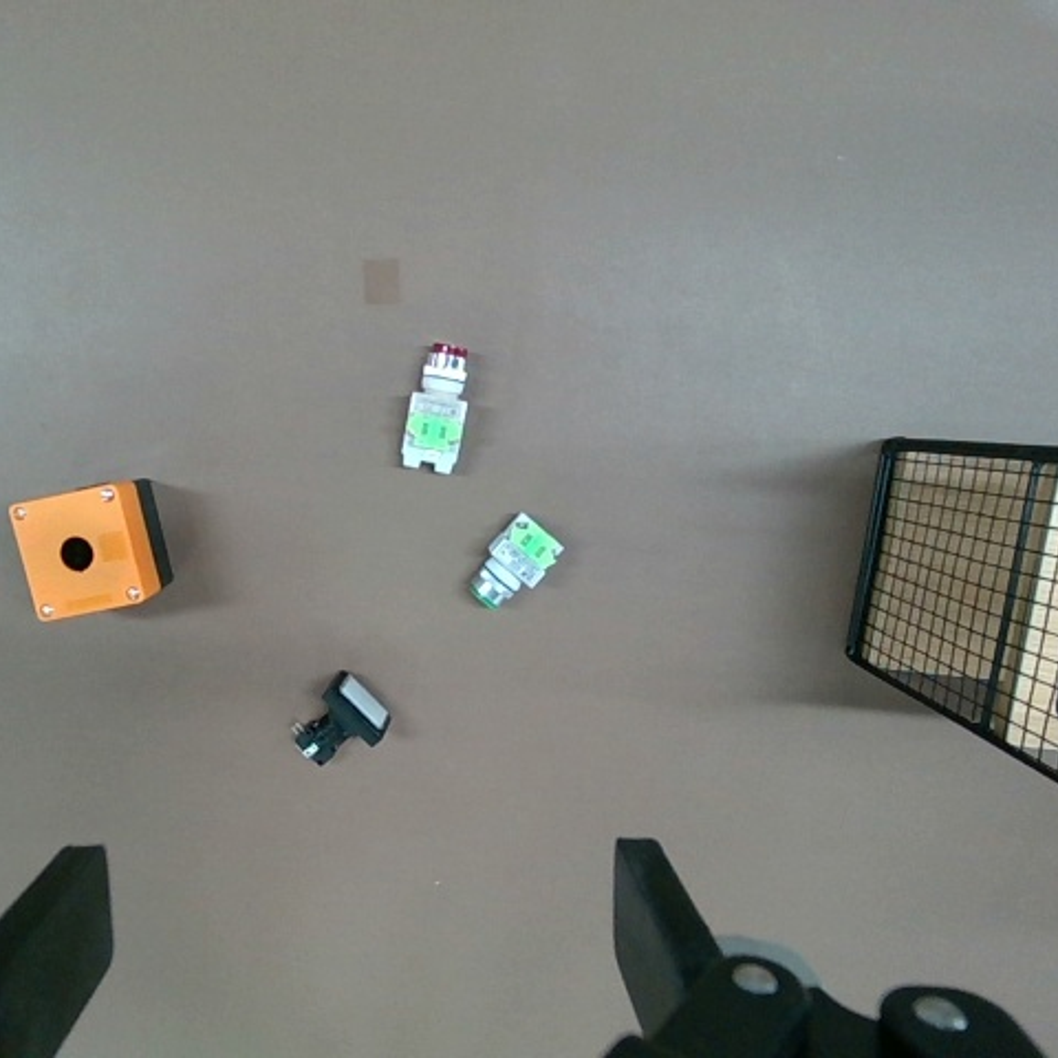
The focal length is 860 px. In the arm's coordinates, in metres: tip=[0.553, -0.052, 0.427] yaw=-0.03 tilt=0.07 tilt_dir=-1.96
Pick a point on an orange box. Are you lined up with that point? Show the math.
Orange box: pixel (93, 552)
Going straight down, the gripper lands at: (422, 530)
Error right in the picture ≈ -0.210 m
Error up in the picture ≈ -0.002 m
Picture right, in the arm's axes = (cos(yaw), sin(yaw)) = (cos(-0.03), sin(-0.03)) = (1.000, -0.030)
Picture up, in the arm's axes = (-sin(yaw), cos(yaw)) = (0.030, 1.000)
Move = error right × picture right + error up × picture up = -0.210 × (1.000, -0.030) + (-0.002) × (0.030, 1.000) = (-0.210, 0.004) m
Target = tip + move = (0.553, -0.052) + (-0.210, 0.004) = (0.343, -0.048) m
Length of the move = √((-0.210)² + 0.004²) = 0.210 m
Lined up (within 0.02 m)? 0.210 ≥ 0.02, so no
